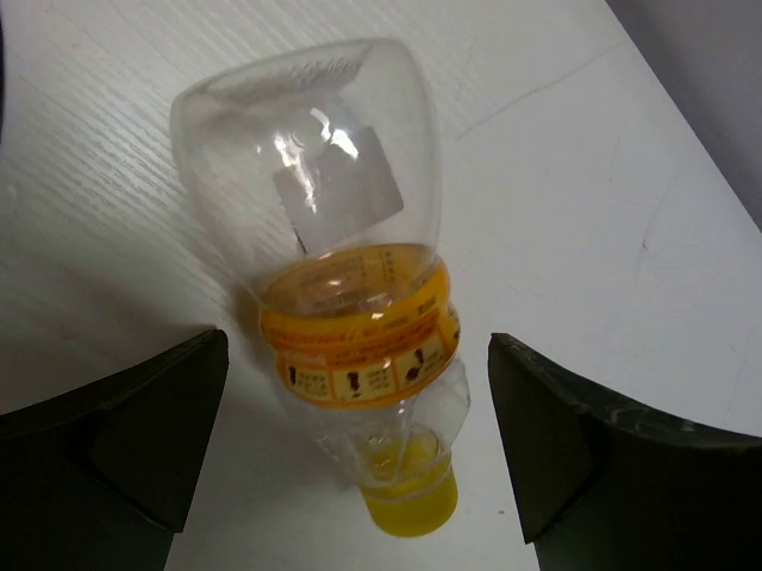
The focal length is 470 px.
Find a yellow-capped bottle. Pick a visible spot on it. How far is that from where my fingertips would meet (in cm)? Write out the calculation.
Where the fingertips would meet: pixel (355, 342), depth: about 14.9 cm
Yellow-capped bottle: pixel (305, 149), depth: about 15.0 cm
Ahead = object depth - fingertip depth = 15.0 - 14.9 = 0.1 cm
Right of the fingertips: about -1.6 cm
Down from the fingertips: about -6.2 cm
Total distance = sqrt(ahead^2 + right^2 + down^2) = sqrt(0.1^2 + (-1.6)^2 + (-6.2)^2) = 6.4 cm
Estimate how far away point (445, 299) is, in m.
0.134
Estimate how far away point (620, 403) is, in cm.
8.8
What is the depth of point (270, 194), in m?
0.149
